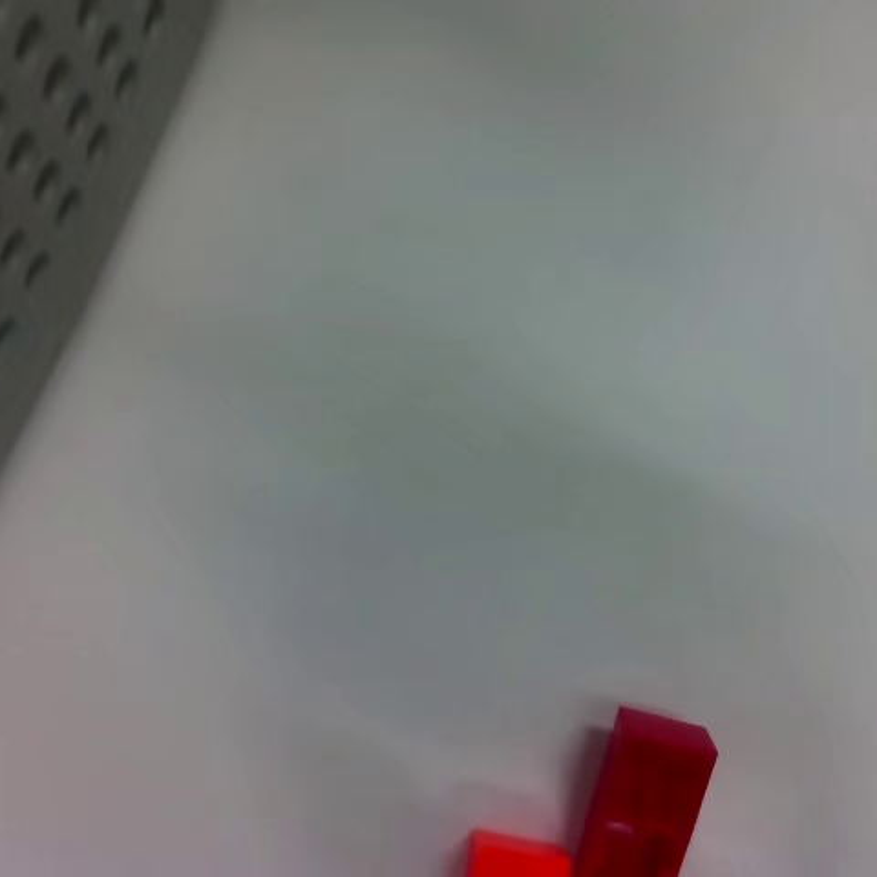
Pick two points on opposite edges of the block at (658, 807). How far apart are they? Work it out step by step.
Physical size: about 1.7 cm
Edges: (594, 788), (697, 819)
Size in pixels = sqrt((697 - 594)^2 + (819 - 788)^2) = 108 px
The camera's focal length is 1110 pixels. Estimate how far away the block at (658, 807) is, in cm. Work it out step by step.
Distance = focal length * physical size / size in pixels = 1110 * 1.7 / 108 = 17.5 cm
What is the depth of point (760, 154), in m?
0.203
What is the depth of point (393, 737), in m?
0.189
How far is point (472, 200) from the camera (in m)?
0.200
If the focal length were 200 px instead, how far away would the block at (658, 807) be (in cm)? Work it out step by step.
Distance = focal length * physical size / size in pixels = 200 * 1.7 / 108 = 3.1 cm
